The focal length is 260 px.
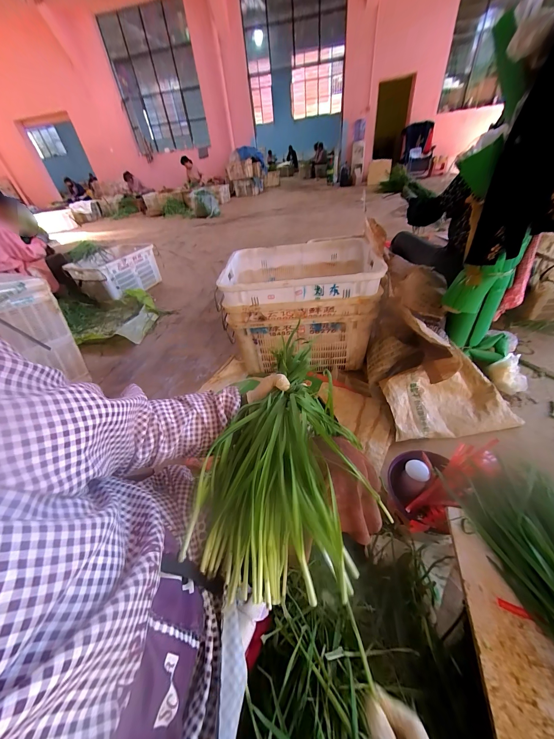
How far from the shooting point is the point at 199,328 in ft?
6.25

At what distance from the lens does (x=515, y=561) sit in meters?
0.44

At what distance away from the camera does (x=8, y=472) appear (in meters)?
0.17

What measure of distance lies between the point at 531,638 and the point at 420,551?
29.0 centimetres

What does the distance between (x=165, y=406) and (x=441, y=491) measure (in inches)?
29.58

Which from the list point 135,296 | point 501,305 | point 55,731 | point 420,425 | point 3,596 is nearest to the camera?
point 3,596

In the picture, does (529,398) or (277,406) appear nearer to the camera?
(277,406)

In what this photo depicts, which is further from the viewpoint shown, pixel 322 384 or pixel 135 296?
pixel 135 296

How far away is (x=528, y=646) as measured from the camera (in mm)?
382

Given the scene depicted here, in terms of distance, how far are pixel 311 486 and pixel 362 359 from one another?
1.01 metres

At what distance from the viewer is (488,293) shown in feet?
3.42

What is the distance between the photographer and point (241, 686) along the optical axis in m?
0.33

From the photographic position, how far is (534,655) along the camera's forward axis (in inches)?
14.75

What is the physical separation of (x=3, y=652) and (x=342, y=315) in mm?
1138

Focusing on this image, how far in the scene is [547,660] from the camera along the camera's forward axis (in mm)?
370

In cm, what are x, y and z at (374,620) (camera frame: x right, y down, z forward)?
(20.3, 52.3, 54.4)

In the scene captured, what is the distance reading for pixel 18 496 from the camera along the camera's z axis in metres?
0.17

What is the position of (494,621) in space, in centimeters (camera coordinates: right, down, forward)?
(33.7, 39.0, 40.4)

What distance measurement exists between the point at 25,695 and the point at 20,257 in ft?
9.35

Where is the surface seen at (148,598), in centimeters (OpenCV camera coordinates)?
(-11.1, 19.9, 22.6)

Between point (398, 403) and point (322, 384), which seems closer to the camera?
point (398, 403)

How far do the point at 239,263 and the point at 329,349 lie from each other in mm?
696

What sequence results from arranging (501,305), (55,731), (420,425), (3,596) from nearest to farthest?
(3,596) < (55,731) < (420,425) < (501,305)
